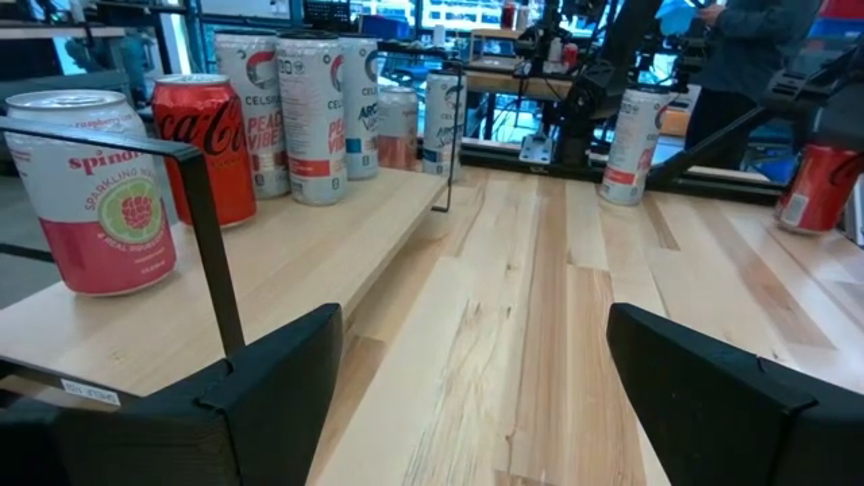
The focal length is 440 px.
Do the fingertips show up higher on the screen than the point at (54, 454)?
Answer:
Yes.
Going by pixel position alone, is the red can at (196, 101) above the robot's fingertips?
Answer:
Yes.
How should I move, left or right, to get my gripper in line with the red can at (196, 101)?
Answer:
It's left for the red can at (196, 101).
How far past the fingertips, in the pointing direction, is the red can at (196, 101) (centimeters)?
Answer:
About 25.6 cm.
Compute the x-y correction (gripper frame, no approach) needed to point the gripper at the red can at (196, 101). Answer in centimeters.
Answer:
Go 19.6 cm left and 4.7 cm up.
